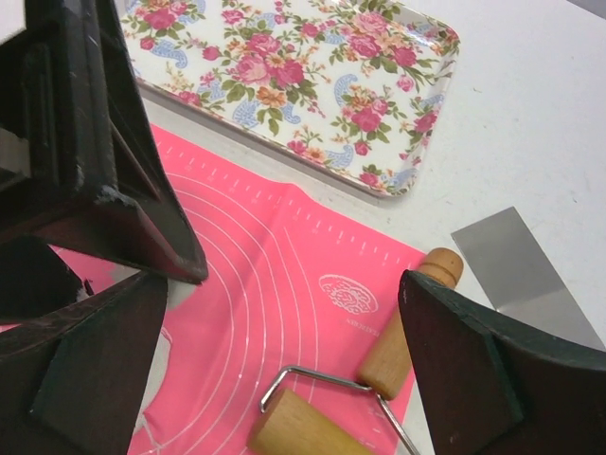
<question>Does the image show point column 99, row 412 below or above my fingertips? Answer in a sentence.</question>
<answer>In the image, point column 99, row 412 is below the fingertips.</answer>
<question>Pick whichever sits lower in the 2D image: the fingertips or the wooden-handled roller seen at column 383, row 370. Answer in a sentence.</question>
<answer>In the 2D image, the wooden-handled roller seen at column 383, row 370 appears lower than the fingertips.</answer>
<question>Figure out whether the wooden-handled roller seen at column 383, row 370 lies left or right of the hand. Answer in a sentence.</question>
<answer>Compared with the jaws, the wooden-handled roller seen at column 383, row 370 is off to the right.</answer>
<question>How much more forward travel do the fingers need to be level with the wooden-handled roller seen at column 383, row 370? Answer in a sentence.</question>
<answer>The approach-axis offset between the TCP and the wooden-handled roller seen at column 383, row 370 is 1.5 centimetres.</answer>
